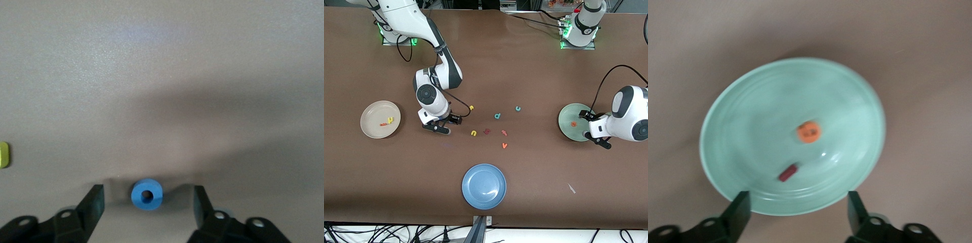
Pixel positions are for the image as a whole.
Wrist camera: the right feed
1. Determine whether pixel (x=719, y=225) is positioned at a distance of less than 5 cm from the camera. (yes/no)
no
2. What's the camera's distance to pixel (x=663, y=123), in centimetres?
~19.1 cm
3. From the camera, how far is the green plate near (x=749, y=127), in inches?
~8.2 in
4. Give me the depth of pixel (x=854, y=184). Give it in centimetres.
~25.5 cm
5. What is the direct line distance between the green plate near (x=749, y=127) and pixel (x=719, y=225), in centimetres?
~11.5 cm
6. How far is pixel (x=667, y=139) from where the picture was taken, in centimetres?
~19.9 cm
